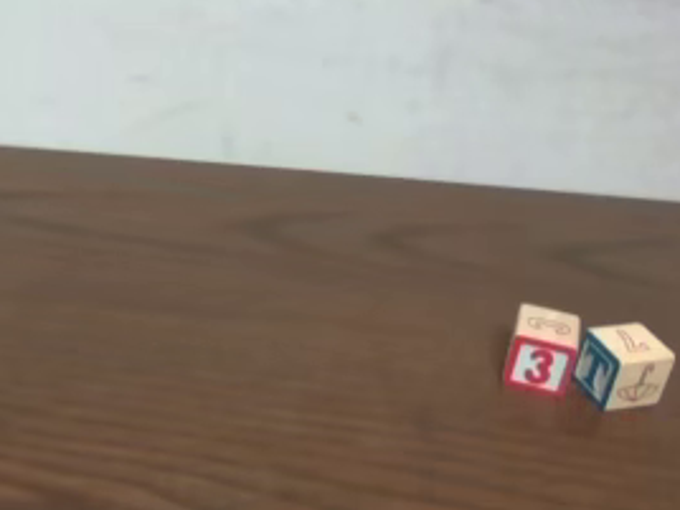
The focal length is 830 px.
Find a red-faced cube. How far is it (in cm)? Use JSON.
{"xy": [541, 351], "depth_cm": 38.5}
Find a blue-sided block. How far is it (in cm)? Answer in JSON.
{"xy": [600, 364], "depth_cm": 38.2}
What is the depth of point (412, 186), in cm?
59.6
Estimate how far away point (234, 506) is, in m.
0.33
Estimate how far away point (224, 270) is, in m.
0.48
